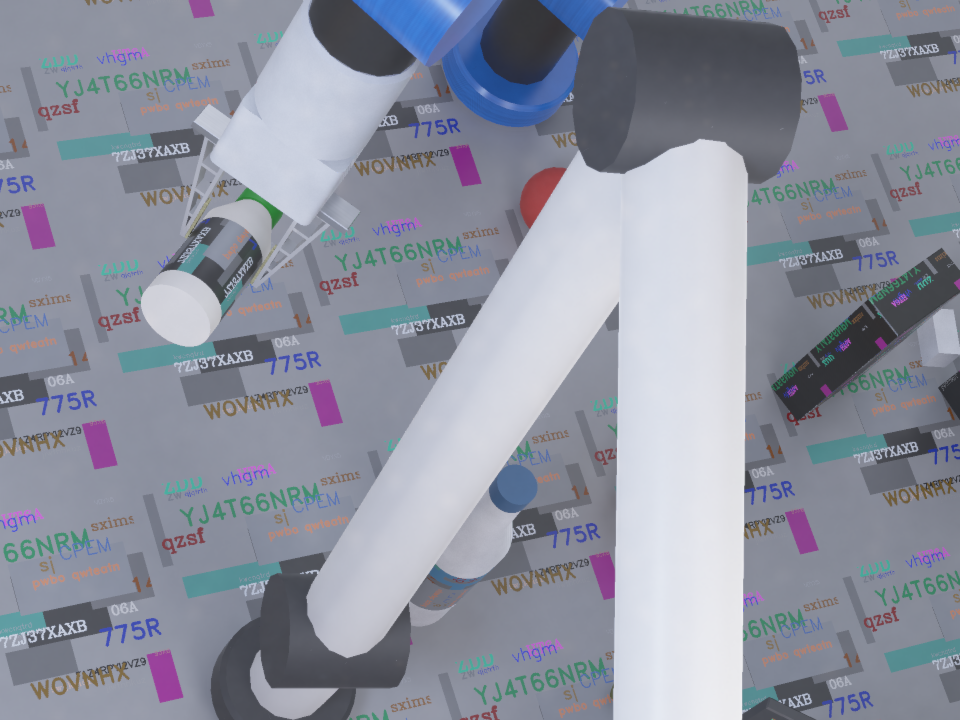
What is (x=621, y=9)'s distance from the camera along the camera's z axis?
1.18 metres

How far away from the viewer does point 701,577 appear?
1.16 meters

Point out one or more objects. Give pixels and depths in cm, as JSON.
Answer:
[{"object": "bottle", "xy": [210, 270], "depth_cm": 152.9}, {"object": "box", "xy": [869, 334], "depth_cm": 196.7}]

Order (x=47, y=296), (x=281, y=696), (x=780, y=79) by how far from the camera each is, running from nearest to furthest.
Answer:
(x=780, y=79), (x=281, y=696), (x=47, y=296)

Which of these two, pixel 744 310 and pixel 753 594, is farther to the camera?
pixel 753 594

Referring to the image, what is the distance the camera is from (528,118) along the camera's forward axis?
2.10 meters

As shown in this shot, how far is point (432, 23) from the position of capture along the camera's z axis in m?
1.31

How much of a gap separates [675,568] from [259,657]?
68.7 cm

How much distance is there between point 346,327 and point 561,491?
8.59 inches

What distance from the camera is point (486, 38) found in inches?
82.12

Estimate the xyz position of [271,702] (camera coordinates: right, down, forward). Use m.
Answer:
(-0.151, 0.248, 1.783)

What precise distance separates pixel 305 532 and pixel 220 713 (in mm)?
167

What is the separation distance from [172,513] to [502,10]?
511mm

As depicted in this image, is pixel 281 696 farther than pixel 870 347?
No

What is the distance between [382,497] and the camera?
1527 mm

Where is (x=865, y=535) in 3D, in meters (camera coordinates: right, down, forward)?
(0.324, 0.148, 2.073)

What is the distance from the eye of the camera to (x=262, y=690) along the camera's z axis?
178.3 centimetres

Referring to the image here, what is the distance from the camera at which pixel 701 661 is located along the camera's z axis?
1155 mm
